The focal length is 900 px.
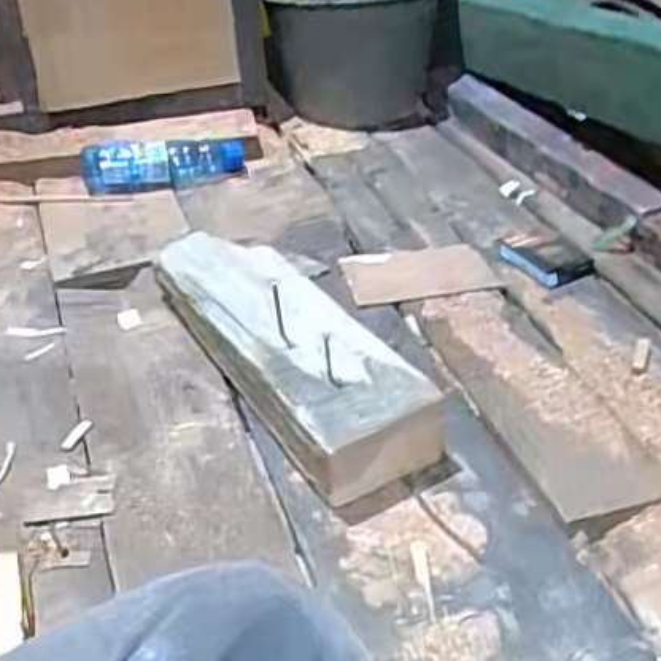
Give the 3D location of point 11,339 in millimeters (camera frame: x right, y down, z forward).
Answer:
(-357, 10, 996)

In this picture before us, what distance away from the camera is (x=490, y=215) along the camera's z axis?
1135 mm

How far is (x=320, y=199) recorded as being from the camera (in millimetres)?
1212

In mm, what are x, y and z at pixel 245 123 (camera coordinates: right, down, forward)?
(-122, -297, 1295)

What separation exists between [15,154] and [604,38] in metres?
0.837

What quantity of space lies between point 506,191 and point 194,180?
448 millimetres

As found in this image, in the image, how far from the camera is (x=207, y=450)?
802mm

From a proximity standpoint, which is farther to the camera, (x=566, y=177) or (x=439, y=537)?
(x=566, y=177)

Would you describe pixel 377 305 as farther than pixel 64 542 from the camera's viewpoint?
Yes

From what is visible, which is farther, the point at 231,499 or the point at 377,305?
the point at 377,305

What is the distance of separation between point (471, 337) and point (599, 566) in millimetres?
295

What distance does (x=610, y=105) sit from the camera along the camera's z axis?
1.027 meters

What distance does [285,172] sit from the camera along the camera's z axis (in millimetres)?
1351

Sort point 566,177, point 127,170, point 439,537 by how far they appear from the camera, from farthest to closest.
point 127,170, point 566,177, point 439,537

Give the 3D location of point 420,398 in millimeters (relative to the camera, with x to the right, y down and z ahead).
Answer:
(72, 54, 721)

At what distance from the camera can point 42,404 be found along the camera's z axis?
34.33 inches

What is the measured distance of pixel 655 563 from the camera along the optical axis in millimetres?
661

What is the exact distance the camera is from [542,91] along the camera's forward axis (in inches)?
43.77

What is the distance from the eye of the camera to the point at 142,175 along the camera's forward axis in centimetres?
126.6

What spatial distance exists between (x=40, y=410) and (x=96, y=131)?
0.607m

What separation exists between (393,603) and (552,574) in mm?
118

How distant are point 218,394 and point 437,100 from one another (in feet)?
2.591

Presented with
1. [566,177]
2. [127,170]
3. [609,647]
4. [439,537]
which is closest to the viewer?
[609,647]
